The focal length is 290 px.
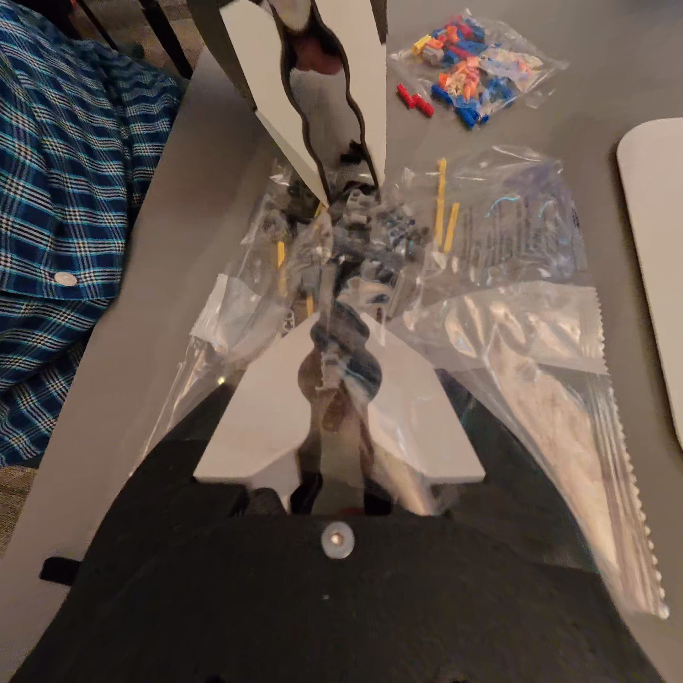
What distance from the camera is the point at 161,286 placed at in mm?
212

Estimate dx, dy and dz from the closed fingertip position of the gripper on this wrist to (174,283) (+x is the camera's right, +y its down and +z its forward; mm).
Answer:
(-124, -28, 59)

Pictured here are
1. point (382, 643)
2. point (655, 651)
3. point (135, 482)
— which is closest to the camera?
point (382, 643)

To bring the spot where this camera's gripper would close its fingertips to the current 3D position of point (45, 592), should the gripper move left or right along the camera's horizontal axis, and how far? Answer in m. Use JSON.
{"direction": "left", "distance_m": 0.166}

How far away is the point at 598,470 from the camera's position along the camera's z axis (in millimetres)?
131

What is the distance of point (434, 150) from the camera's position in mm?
212

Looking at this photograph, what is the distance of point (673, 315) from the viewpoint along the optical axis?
15.2 centimetres

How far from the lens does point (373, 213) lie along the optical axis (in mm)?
175

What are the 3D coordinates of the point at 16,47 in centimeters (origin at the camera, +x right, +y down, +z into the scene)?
(-20.8, -18.8, 18.3)

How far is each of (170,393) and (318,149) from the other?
21.3 centimetres

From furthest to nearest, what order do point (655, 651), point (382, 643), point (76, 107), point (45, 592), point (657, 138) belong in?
point (76, 107), point (657, 138), point (45, 592), point (655, 651), point (382, 643)

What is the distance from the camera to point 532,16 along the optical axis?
23.6 centimetres

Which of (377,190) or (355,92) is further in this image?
(377,190)

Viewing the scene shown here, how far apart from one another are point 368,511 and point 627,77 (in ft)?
1.117

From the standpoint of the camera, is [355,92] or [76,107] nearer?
[355,92]

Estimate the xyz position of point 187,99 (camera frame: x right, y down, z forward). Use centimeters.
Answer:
(-14.6, -23.0, 27.2)

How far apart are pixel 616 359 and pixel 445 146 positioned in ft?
0.587

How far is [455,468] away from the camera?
2.57 inches

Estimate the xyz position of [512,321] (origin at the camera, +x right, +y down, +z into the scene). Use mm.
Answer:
(85, -10, 142)

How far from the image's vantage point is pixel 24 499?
918mm

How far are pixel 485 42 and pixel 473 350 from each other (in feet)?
0.887

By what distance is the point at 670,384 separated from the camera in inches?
5.64

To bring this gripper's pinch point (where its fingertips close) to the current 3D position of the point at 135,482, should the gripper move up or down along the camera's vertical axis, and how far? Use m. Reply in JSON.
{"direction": "down", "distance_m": 0.045}

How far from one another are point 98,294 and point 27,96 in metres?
0.120

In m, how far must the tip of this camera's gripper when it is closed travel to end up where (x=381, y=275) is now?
0.030

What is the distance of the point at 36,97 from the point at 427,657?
1.026 ft

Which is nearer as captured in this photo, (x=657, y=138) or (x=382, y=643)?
(x=382, y=643)
